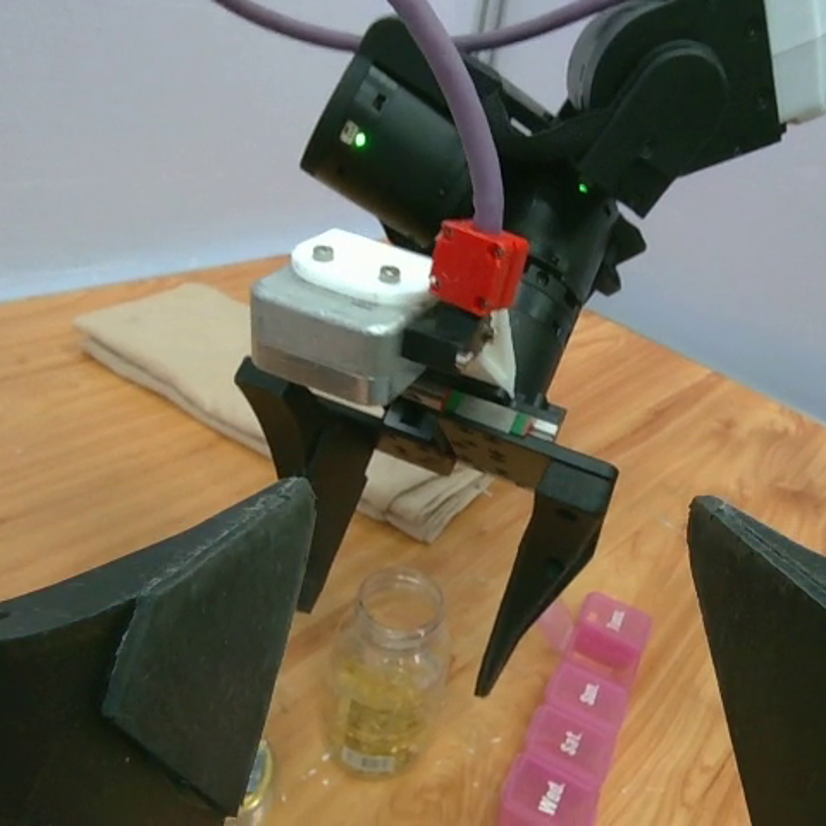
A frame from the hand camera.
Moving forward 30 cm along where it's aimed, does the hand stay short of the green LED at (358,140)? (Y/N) N.
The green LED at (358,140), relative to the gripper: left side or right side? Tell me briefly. For the green LED at (358,140), it's left.
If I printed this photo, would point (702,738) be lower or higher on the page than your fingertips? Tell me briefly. Point (702,738) is lower in the photo.
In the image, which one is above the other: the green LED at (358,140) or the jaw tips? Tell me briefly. The green LED at (358,140) appears above the jaw tips in the image.
